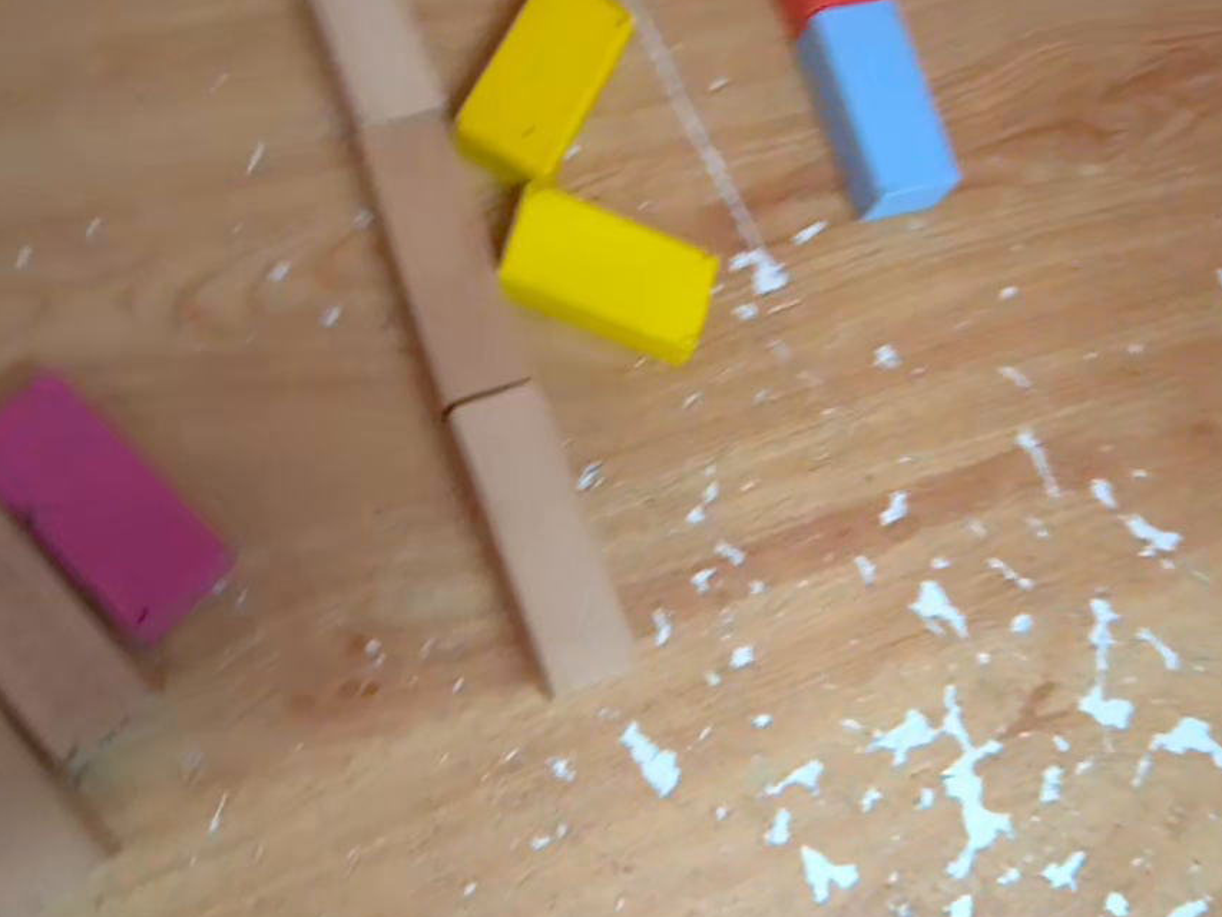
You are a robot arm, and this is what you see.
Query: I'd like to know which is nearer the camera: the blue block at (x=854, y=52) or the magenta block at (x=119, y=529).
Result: Should be the magenta block.
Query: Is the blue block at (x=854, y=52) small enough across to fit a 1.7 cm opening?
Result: No.
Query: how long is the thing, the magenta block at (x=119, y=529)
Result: I'd put the magenta block at (x=119, y=529) at 2.5 in.
